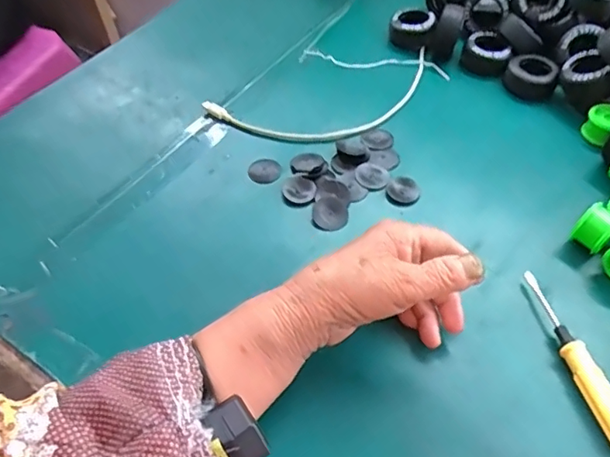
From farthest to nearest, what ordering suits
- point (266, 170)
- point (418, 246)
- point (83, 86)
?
point (83, 86)
point (266, 170)
point (418, 246)

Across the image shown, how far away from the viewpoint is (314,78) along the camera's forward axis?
1.801 ft

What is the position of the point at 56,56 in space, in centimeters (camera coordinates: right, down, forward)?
(-36.0, -24.9, 79.8)

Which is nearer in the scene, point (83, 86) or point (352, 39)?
point (83, 86)

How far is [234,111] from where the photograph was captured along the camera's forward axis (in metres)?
0.508

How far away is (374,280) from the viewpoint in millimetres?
304

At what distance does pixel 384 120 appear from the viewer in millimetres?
508

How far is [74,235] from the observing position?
0.417 meters

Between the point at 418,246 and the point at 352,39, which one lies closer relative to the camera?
the point at 418,246

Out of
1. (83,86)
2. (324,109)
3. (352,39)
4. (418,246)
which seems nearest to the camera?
(418,246)

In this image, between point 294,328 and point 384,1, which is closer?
point 294,328

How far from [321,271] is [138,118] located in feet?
0.874

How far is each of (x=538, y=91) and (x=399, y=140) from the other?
160mm

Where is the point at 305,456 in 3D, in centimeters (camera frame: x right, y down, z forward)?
(0.0, 13.2, 31.8)

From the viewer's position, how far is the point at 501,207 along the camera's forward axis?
17.64 inches

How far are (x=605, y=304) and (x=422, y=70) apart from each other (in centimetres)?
28.2

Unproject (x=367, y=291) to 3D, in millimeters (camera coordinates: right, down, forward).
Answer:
(34, 35, 301)

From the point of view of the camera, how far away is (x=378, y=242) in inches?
12.79

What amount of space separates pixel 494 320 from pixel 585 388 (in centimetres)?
6.8

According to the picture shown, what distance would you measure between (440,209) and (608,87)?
21.2 centimetres

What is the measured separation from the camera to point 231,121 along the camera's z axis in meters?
0.495

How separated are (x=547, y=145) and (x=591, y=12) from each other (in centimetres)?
15.8

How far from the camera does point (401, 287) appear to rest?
30.6 centimetres
